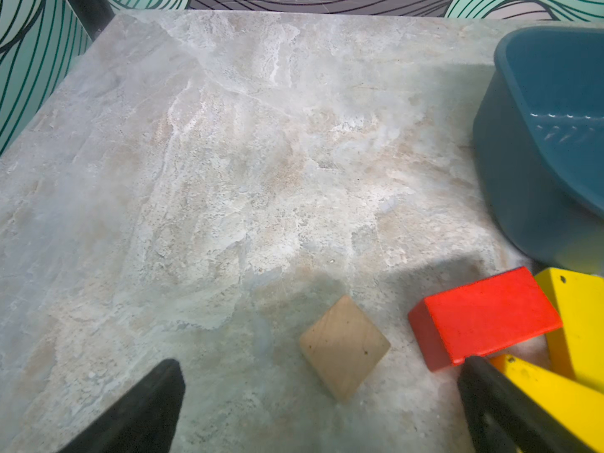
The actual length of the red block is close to 6 cm.
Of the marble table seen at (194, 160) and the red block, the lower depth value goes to the red block.
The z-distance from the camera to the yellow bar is 11 cm.
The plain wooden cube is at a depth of 12 cm.
